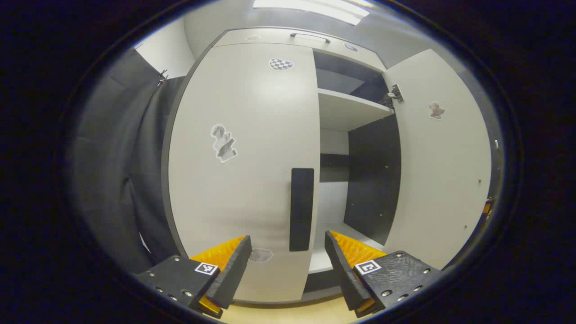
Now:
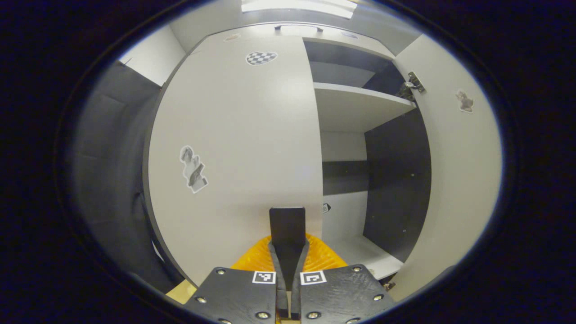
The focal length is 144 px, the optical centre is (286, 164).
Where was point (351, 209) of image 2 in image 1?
[333, 197]
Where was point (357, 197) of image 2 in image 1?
[339, 186]
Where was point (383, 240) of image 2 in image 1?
[361, 226]
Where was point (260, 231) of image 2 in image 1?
[273, 196]
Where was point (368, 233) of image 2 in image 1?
[347, 220]
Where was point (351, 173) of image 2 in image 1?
[334, 165]
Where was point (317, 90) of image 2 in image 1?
[319, 94]
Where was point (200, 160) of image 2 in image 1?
[232, 136]
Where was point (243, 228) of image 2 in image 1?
[259, 194]
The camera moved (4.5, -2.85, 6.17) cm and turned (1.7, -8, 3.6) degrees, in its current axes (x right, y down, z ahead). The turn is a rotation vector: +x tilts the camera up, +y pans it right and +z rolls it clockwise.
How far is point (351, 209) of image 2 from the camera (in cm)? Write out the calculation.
Same point in image 1: (333, 197)
Lens distortion: too large to triangulate
Depth by eye ≈ 42.7 cm
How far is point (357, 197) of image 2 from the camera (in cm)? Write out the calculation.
Same point in image 1: (339, 186)
Lens distortion: too large to triangulate
Depth by eye ≈ 42.7 cm
